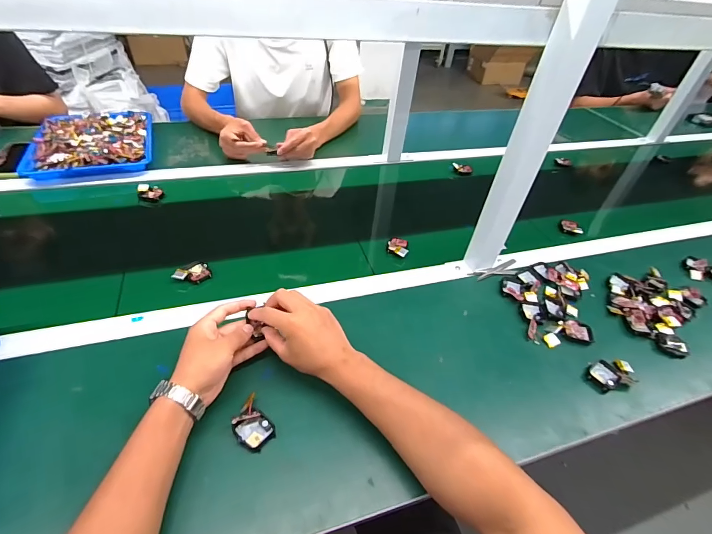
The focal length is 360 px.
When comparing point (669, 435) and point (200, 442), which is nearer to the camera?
point (200, 442)

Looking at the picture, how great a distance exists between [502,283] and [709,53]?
99.4 centimetres

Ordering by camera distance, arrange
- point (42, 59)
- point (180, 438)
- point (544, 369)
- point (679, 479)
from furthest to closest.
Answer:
point (42, 59), point (679, 479), point (544, 369), point (180, 438)

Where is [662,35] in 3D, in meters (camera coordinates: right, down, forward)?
(0.987, -0.745, 1.168)

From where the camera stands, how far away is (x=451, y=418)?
1.296 ft

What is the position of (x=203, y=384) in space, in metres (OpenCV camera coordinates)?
(-0.169, 0.130, 0.402)

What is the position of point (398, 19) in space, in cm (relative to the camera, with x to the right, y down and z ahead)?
(4.5, -26.1, 38.1)

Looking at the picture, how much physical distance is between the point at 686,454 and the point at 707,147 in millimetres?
1431

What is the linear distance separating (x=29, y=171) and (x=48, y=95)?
1.252ft

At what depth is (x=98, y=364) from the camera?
47.1cm

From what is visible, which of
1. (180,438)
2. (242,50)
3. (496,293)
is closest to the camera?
(180,438)

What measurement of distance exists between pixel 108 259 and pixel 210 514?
1.171 m

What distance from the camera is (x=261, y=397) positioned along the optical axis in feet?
1.499

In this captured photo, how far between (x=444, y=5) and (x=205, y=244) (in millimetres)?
1185

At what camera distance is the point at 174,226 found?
128.9 centimetres

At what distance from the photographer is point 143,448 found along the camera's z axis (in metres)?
0.348

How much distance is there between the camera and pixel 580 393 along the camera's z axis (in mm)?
500

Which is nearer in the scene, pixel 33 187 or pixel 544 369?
pixel 544 369

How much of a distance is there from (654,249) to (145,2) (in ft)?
2.948

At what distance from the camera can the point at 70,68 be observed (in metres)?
1.293

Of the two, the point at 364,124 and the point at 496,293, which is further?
the point at 364,124

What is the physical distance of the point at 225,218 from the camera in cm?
133.9

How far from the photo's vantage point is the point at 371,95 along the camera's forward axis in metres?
2.524
